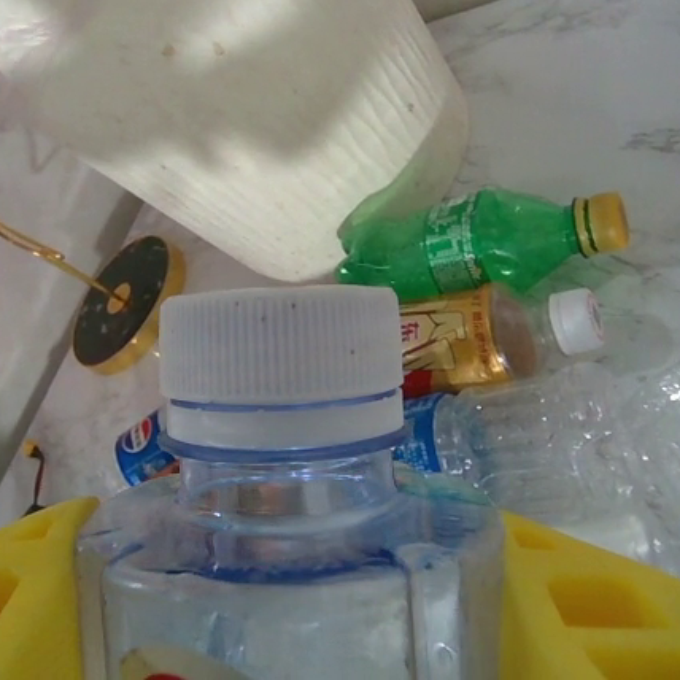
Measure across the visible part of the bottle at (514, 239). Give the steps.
True size ≈ 15.2 cm
Edges: (348, 255), (626, 229)
Size in pixels = √((626 − 348)² + (255 − 229)²) = 279 px
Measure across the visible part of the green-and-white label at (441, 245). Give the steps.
True size ≈ 2.5 cm
Edges: (425, 247), (471, 242)
Size in pixels = √((471 − 425)² + (247 − 242)²) = 46 px
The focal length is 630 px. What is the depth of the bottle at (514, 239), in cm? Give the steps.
Depth = focal length × true size ÷ size in pixels = 630 × 15.2 ÷ 279 = 34.3 cm
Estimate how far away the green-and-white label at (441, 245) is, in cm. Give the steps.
Depth = focal length × true size ÷ size in pixels = 630 × 2.5 ÷ 46 = 34.2 cm
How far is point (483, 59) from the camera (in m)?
0.484
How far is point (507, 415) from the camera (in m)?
0.268
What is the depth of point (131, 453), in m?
0.437
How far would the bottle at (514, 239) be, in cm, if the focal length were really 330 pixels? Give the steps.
Depth = focal length × true size ÷ size in pixels = 330 × 15.2 ÷ 279 = 18.0 cm
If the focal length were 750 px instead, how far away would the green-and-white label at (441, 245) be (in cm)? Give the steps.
Depth = focal length × true size ÷ size in pixels = 750 × 2.5 ÷ 46 = 40.8 cm
